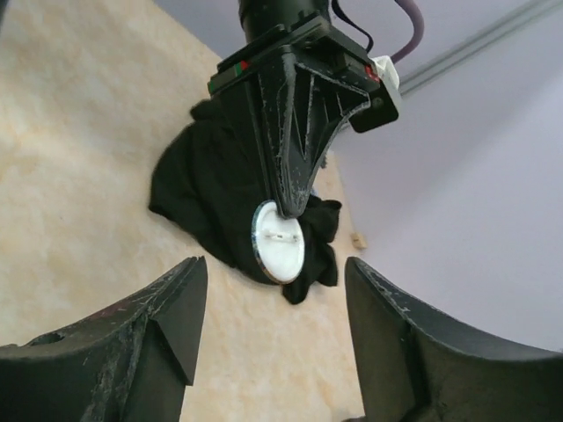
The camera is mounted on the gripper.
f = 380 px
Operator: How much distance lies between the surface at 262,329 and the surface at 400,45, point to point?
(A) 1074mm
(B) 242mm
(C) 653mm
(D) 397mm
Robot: C
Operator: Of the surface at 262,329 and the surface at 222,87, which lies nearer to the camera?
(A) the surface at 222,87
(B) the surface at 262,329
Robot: A
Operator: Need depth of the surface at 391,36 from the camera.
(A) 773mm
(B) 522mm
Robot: A
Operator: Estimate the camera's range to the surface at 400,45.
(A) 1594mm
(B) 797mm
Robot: B
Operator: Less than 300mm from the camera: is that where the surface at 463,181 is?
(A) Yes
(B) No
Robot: B
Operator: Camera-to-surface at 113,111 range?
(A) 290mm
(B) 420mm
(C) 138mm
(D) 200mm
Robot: B
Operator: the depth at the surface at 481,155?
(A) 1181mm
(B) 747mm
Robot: B
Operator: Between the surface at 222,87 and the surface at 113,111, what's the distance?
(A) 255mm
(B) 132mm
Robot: A
